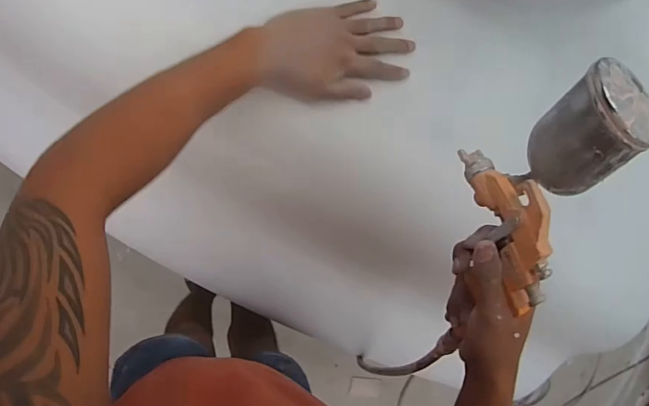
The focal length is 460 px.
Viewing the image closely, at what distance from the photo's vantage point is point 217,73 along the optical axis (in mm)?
406

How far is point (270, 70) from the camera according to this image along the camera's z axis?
45.6 centimetres

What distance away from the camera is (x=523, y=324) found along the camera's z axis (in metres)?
0.361

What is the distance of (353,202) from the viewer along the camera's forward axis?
594 millimetres

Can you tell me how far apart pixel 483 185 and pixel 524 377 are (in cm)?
76.4

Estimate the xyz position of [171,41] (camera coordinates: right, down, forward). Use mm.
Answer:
(-197, -205, 545)

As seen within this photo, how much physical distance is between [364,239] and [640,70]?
19.74 inches

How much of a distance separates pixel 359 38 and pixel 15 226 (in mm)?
399

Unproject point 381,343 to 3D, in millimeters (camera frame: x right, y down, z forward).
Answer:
(109, 261, 823)

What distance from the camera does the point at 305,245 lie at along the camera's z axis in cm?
65.1

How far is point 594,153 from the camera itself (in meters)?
0.296

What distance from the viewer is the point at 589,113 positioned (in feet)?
0.956

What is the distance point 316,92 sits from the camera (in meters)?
0.489

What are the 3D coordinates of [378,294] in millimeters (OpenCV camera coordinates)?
(87, 146, 722)

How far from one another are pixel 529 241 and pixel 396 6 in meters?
0.340

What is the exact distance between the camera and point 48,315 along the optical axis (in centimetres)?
21.7
